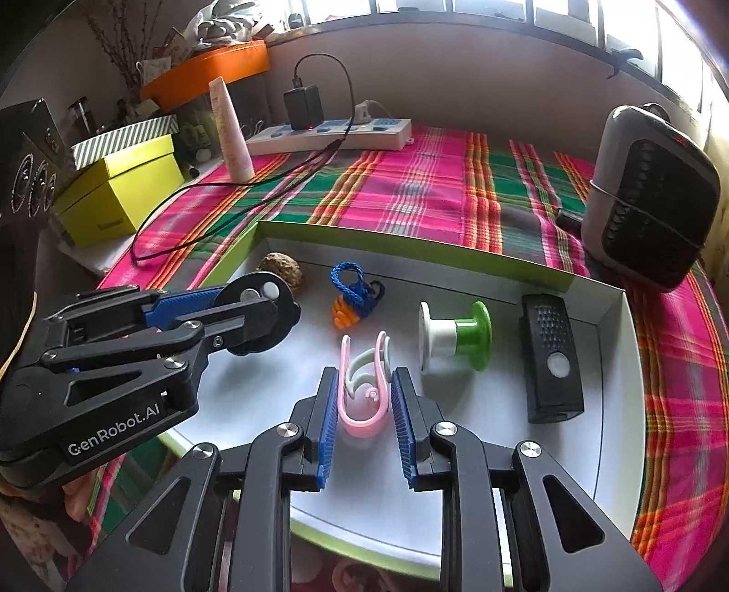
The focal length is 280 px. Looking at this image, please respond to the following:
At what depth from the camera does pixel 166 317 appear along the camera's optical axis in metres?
0.12

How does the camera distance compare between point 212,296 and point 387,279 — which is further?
point 387,279

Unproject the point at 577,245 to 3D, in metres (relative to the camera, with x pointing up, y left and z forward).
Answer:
(0.049, -0.175, 0.176)

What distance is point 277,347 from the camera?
0.15 metres

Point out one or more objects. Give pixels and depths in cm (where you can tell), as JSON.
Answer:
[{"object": "disc", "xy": [285, 313], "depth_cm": 14.4}, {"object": "yellow box", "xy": [119, 191]}]

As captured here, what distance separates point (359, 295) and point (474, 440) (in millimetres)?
95

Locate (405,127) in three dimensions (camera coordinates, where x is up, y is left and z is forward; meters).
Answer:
(0.235, -0.057, 0.313)

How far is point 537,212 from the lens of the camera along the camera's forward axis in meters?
0.21

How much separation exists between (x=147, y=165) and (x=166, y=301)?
0.36 meters

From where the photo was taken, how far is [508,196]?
0.753 ft

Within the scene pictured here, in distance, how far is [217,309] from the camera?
11.0 cm

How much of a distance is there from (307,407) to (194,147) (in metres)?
0.57

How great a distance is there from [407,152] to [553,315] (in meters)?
0.27

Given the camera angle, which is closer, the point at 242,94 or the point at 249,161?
the point at 249,161

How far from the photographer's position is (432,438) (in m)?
0.07

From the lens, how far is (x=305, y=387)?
138mm

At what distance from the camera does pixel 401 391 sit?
0.10m

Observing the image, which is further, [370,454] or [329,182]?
[329,182]
